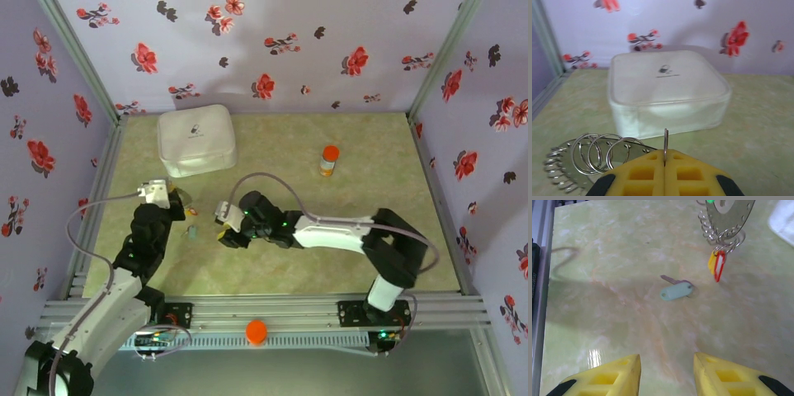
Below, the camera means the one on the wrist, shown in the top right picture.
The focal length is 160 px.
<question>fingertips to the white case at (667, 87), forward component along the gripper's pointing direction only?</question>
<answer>Around 229 millimeters to go.</answer>
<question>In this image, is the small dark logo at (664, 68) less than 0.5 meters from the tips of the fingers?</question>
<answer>Yes</answer>
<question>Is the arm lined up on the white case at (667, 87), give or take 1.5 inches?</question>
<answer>No</answer>
